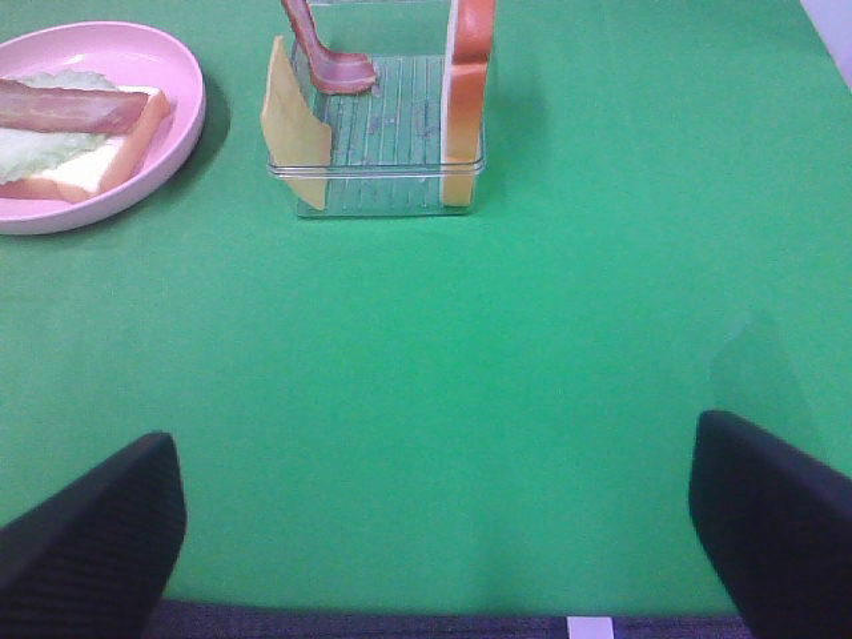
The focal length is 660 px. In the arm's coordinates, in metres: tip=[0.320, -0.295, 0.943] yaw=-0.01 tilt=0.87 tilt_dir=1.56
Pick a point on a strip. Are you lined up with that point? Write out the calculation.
Strip: pixel (31, 109)
Where the gripper would land if lowered vertically: (413, 589)
Gap right in the picture ≈ -0.250 m
Gap up in the picture ≈ 0.291 m
Picture right, in the arm's axes = (cos(yaw), sin(yaw)) = (cos(-0.01), sin(-0.01)) = (1.000, -0.010)
Picture up, in the arm's axes = (-sin(yaw), cos(yaw)) = (0.010, 1.000)
Move = gap right · picture right + gap up · picture up = -0.250 · (1.000, -0.010) + 0.291 · (0.010, 1.000) = (-0.247, 0.293) m
Goal = tip + move = (0.320, -0.295) + (-0.247, 0.293) = (0.073, -0.002) m
Distance to move = √((-0.247)² + 0.293²) = 0.383 m
Lined up (within 0.02 m)? 0.383 ≥ 0.02, so no
